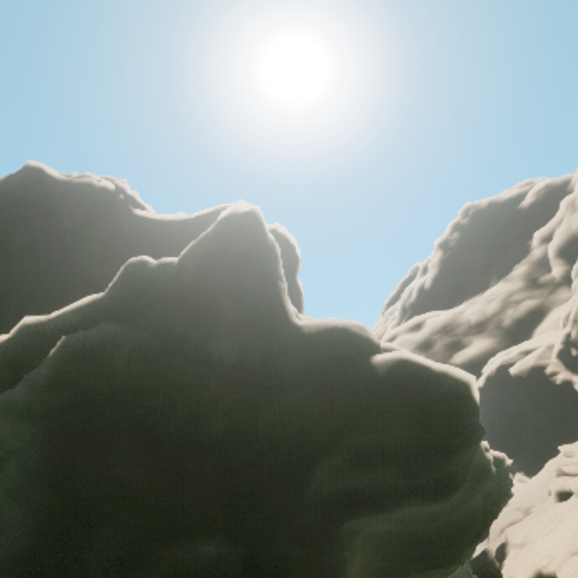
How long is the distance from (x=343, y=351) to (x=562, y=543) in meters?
18.2

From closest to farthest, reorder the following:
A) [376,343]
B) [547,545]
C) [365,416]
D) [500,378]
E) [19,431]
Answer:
[365,416]
[376,343]
[19,431]
[547,545]
[500,378]

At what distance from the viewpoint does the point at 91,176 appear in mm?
48990

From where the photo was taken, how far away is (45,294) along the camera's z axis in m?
41.1

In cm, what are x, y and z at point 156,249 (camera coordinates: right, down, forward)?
(-1083, -320, 4538)

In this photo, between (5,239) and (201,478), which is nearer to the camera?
(201,478)

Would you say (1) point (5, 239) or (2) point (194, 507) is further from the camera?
(1) point (5, 239)

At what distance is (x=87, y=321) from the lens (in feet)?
40.7

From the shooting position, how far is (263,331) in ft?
33.9

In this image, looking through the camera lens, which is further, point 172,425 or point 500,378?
point 500,378

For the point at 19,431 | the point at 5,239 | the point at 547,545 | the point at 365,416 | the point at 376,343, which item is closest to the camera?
the point at 365,416

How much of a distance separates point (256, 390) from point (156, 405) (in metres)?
1.74

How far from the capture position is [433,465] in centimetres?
924

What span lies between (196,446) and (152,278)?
4.44 meters

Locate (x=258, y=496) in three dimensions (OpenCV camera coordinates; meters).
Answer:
(-0.47, 3.36, 8.65)

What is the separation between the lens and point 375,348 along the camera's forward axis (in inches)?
388

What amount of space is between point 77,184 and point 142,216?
5.75 metres

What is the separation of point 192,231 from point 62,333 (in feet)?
114

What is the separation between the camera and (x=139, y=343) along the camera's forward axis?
10235mm

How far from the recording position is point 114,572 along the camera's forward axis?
838cm

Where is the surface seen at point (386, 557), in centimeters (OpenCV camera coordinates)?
(197, 534, 1048)

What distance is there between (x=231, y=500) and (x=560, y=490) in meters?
26.7

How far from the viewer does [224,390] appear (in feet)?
32.7
